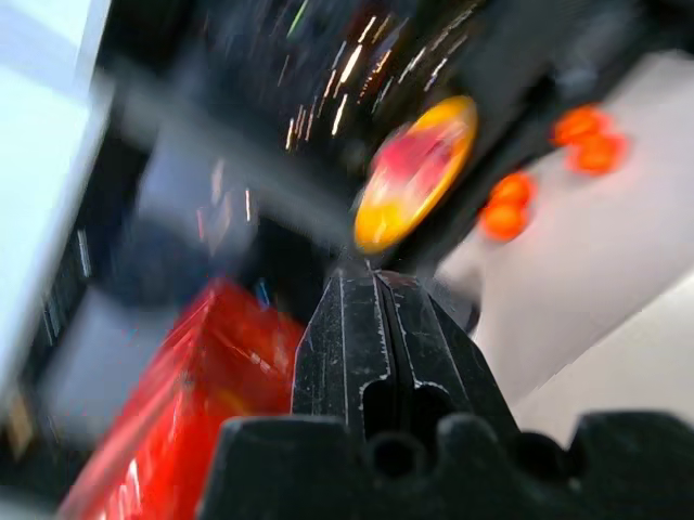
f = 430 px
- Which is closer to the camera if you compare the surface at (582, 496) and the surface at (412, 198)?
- The surface at (582, 496).
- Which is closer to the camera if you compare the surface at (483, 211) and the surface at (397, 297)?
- The surface at (397, 297).
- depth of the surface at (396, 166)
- About 48.5 centimeters from the camera.
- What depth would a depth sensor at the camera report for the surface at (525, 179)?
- 42.4 centimeters from the camera.
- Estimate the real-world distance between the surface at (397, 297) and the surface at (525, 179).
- 39.6 centimeters or so.
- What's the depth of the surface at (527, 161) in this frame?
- Its depth is about 42.6 centimeters.
